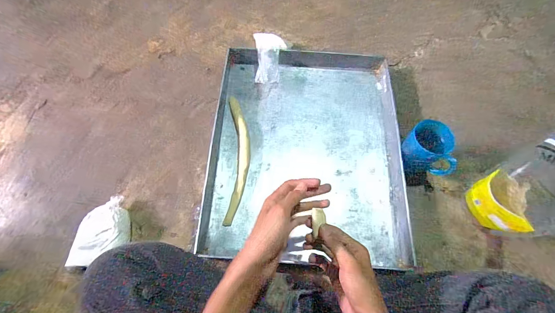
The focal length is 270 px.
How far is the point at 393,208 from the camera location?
1.879 feet

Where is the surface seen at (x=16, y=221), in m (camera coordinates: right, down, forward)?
(-0.527, 0.131, 0.540)

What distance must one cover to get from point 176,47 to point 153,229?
482 millimetres

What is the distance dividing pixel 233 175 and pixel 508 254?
0.58 meters

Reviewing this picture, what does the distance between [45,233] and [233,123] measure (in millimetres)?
443

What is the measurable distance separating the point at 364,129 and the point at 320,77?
178mm

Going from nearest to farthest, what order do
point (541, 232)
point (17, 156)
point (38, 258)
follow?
point (541, 232) → point (38, 258) → point (17, 156)

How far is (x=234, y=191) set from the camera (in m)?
0.58

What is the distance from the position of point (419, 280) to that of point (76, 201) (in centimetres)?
67.0

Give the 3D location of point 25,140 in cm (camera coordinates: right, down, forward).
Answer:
(-58.1, -3.8, 61.6)

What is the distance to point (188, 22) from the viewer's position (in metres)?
0.76

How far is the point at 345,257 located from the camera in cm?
34.7

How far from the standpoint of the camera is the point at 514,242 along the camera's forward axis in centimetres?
52.6

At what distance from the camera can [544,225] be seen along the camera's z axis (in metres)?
0.45

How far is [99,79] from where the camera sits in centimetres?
67.8

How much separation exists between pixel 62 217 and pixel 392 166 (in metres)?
0.71

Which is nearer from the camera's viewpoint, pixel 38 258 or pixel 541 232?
pixel 541 232

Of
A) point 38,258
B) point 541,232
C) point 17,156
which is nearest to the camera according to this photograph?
point 541,232

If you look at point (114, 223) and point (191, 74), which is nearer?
point (114, 223)

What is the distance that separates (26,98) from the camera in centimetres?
65.6

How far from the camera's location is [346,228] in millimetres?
563

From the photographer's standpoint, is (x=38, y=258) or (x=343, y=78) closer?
(x=38, y=258)

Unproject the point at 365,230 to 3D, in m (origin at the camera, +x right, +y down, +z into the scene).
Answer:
(0.185, 0.156, 0.560)
